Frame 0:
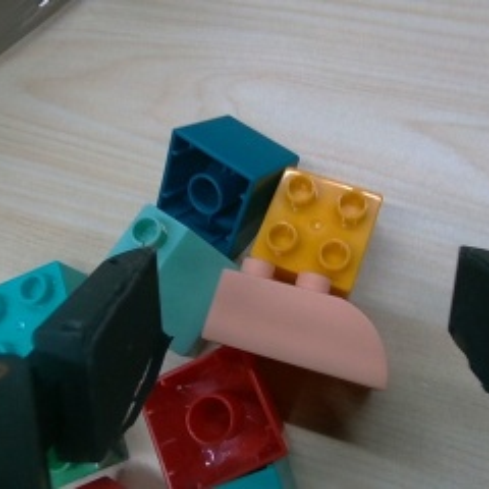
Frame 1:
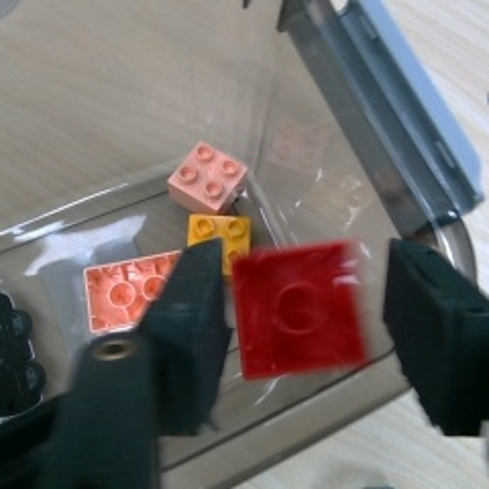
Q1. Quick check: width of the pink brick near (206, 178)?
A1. Around 3.4 cm across.

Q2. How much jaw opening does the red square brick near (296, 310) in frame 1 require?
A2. Looks like 2.6 cm.

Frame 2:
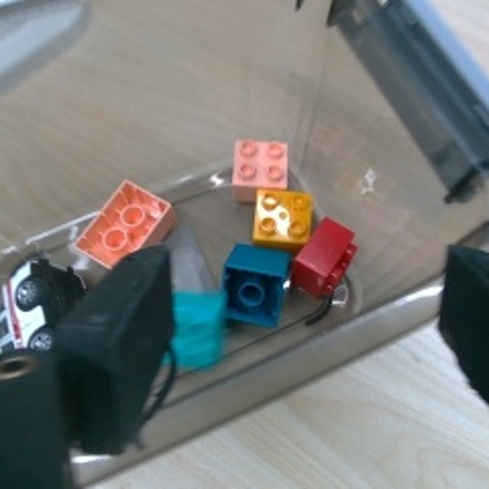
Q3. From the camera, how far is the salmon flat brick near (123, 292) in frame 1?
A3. Depth: 21.3 cm.

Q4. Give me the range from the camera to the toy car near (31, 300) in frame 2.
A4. The camera is 20.6 cm from the toy car near (31, 300) in frame 2.

